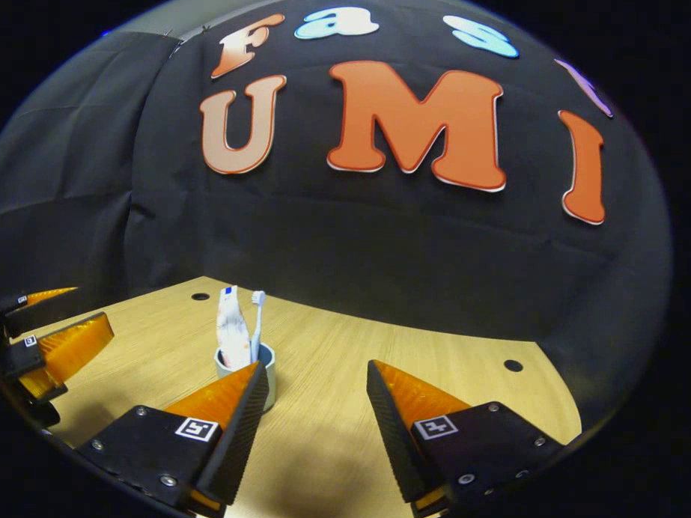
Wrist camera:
Estimate how far from the lens point [456, 226] is. Give it in millimetres. Tell me briefly. About 422 millimetres.
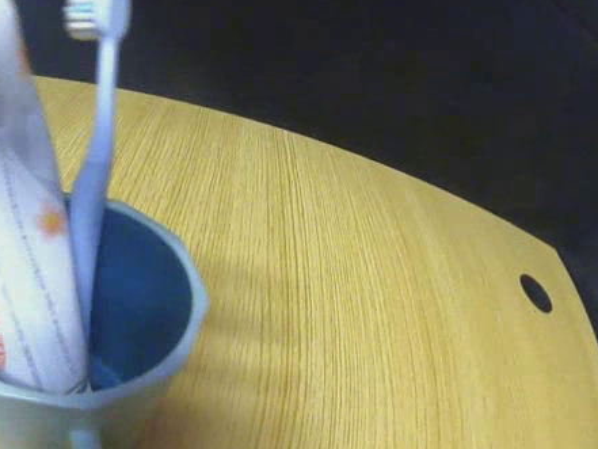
Estimate how far from the lens the light wooden desk at [365, 333] is. Give it in millimetres. Tell me briefly. About 290 millimetres.
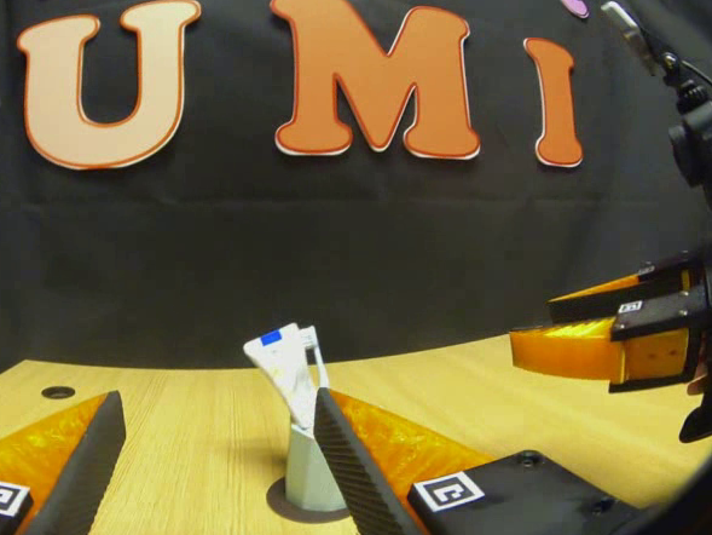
Estimate how far from the lens the toothpaste at [285, 367] is. Give it in millimetres. Tell me briefly. About 324 millimetres.
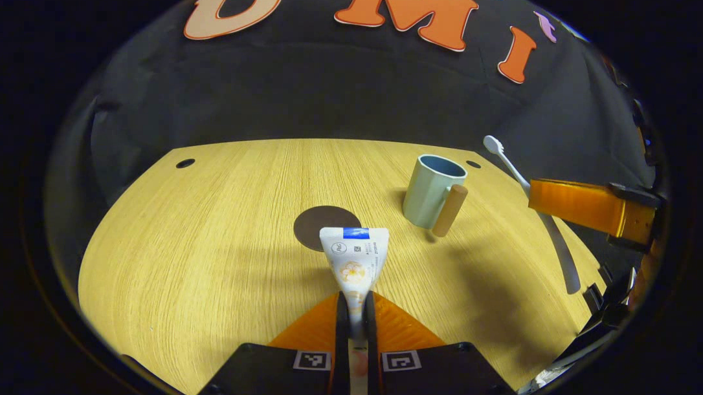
Estimate how far from the lens the cup at [430, 189] is. Give it in millimetres. Tell me briefly. About 268 millimetres.
